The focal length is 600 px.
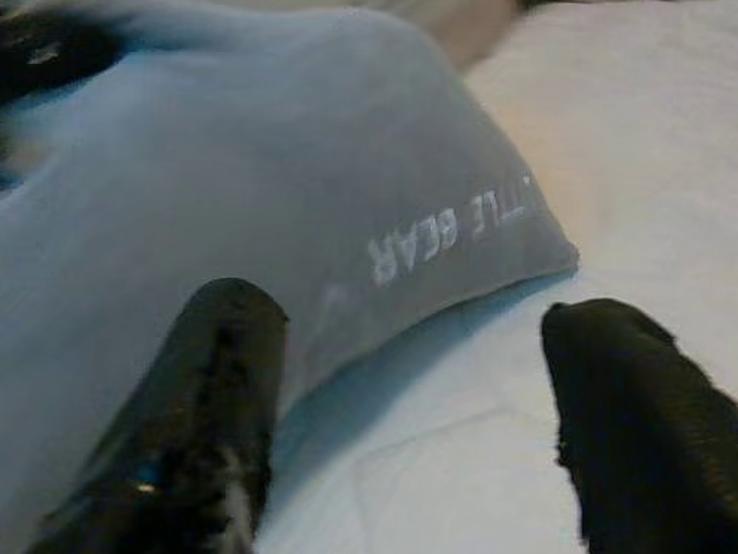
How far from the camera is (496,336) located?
0.378 metres

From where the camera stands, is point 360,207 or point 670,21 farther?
point 670,21

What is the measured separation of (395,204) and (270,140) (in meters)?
0.076

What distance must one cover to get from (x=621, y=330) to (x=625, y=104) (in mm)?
635

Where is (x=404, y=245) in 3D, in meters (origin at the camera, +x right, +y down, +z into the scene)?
(0.019, -0.017, 0.328)

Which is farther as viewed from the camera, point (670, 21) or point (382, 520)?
point (670, 21)

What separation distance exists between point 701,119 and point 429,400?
1.433 feet

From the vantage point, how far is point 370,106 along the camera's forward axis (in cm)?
31.2

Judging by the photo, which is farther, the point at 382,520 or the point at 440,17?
the point at 440,17

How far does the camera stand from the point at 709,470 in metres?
0.061

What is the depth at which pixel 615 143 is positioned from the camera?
57.1 cm

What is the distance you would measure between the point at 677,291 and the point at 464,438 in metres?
0.178

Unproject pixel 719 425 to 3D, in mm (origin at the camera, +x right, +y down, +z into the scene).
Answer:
(38, 16, 66)

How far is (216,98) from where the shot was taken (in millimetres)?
269

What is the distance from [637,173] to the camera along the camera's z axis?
1.705 feet

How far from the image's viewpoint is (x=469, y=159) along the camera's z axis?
13.76 inches

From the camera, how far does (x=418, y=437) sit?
329mm

